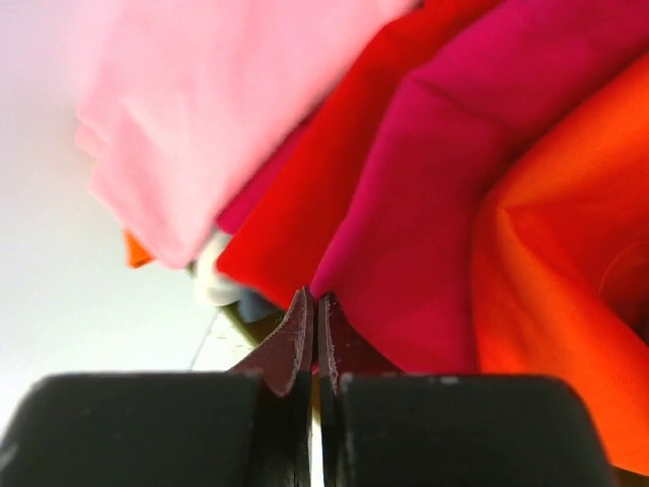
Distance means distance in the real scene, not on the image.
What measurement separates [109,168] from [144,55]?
0.073m

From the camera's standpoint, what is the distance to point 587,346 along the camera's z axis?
0.436ft

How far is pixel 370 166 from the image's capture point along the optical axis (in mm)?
156

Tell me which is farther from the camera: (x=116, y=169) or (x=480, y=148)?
(x=116, y=169)

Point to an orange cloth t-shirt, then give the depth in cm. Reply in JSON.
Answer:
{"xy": [568, 275], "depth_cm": 14.6}

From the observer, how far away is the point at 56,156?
29.8 cm

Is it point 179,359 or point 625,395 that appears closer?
point 625,395

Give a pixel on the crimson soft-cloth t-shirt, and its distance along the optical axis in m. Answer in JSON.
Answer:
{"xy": [426, 224], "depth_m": 0.163}

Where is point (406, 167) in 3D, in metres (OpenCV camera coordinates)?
(0.032, -0.030, 0.153)

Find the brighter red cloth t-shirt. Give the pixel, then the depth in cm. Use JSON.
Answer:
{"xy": [305, 194], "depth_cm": 17.3}

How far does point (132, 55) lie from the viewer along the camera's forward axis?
0.249 meters

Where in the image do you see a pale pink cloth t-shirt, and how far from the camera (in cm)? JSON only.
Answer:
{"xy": [194, 113], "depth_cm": 22.0}

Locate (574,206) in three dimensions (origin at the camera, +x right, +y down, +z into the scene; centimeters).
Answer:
(9.8, -1.5, 15.3)

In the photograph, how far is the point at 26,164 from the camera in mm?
288

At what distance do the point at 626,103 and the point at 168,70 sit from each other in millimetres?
221

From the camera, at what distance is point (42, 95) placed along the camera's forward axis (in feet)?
0.889

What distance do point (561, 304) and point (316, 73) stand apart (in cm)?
13.9

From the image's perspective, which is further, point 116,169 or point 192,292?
point 192,292

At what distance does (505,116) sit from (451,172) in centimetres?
2.8

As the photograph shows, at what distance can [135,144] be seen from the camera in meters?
0.241

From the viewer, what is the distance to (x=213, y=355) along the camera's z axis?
0.535 m
